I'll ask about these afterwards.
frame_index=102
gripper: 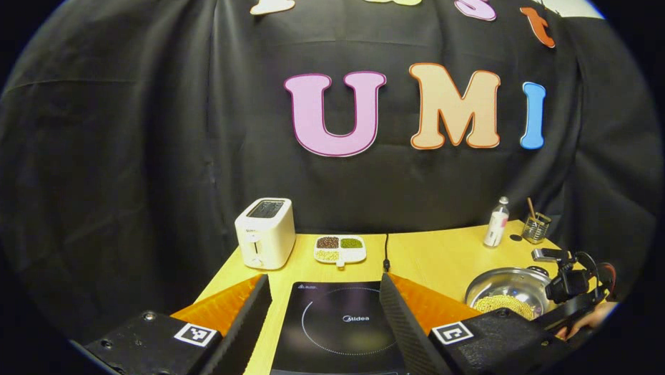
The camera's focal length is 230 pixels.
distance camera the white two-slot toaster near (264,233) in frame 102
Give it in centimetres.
52.6 centimetres
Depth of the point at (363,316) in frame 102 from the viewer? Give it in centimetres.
36.4 centimetres
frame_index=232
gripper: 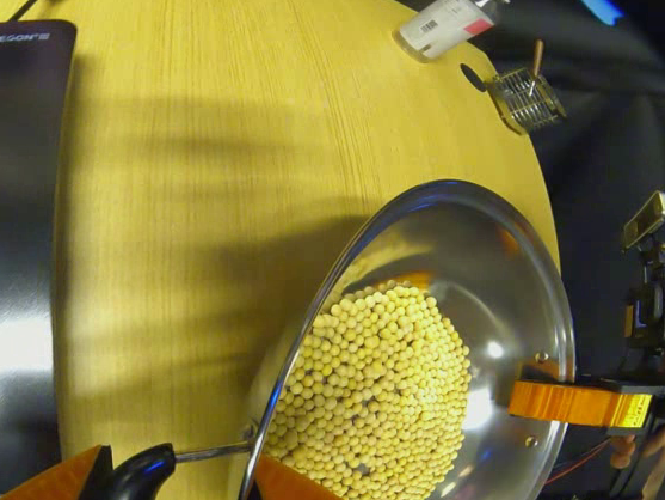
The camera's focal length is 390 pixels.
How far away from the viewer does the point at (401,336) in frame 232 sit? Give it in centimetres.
22.0 centimetres
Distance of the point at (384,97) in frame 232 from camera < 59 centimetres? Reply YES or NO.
YES
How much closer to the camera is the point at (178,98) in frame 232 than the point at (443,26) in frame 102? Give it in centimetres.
28.1 centimetres
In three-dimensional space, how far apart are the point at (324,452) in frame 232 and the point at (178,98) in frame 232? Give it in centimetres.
25.6 centimetres
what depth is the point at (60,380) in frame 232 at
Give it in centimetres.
14.4 centimetres
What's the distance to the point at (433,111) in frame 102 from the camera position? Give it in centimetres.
60.4 centimetres
